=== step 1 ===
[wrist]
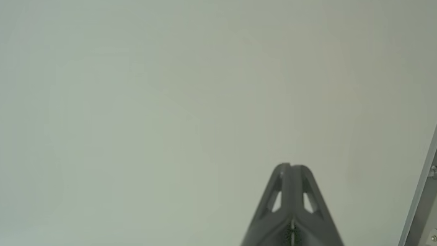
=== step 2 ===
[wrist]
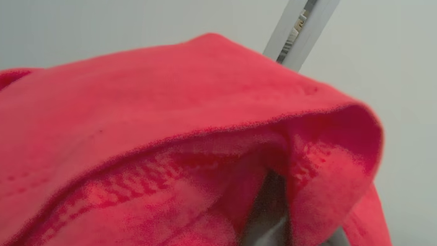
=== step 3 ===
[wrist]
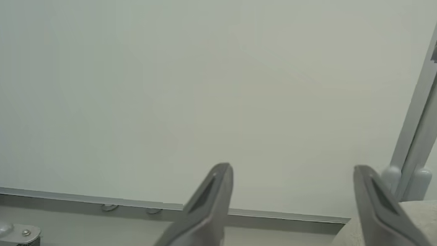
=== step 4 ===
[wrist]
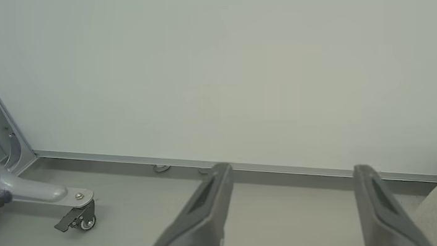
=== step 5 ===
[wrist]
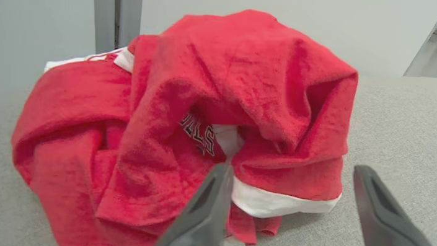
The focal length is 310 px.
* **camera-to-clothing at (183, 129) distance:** 7.7 inches.
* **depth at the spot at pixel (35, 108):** 9.3 inches.
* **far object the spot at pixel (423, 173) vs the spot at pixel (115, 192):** The spot at pixel (423, 173).
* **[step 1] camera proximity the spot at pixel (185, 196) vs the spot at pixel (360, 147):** The spot at pixel (360, 147).
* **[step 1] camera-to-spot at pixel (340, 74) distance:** 23.8 inches.
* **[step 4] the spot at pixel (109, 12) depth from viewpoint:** 21.5 inches.
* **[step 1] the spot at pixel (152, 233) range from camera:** 33.1 inches.
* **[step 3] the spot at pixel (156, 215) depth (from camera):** 32.1 inches.
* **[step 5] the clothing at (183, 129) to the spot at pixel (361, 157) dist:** 9.6 inches.
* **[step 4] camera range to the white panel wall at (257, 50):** 19.8 inches.
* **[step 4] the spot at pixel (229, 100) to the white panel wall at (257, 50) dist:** 4.4 inches.
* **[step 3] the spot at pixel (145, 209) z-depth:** 33.0 inches.
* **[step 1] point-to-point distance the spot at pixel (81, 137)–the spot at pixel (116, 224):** 10.2 inches.
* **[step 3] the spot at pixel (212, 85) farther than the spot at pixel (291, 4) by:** 3.5 inches.
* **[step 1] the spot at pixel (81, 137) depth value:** 28.5 inches.
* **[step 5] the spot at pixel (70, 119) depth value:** 8.5 inches.
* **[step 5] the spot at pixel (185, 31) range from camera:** 7.2 inches.
